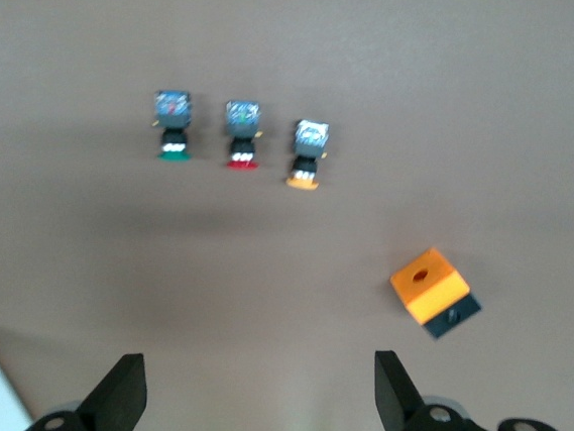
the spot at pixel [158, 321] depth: 55.5 cm
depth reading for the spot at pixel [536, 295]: 55.2 cm
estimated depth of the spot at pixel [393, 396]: 12.0 cm
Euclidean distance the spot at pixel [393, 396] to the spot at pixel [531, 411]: 66.4 cm
